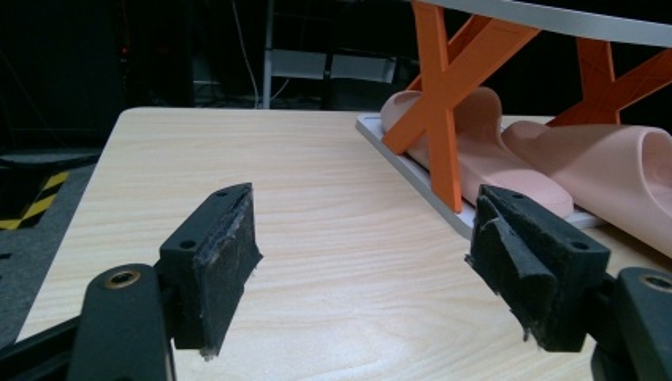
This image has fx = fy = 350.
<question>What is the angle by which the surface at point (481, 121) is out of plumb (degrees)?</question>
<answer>13°</answer>
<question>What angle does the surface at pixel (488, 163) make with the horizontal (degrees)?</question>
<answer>2°</answer>
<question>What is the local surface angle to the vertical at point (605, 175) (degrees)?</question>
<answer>10°</answer>
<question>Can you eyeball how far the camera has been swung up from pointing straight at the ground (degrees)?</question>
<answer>58°</answer>
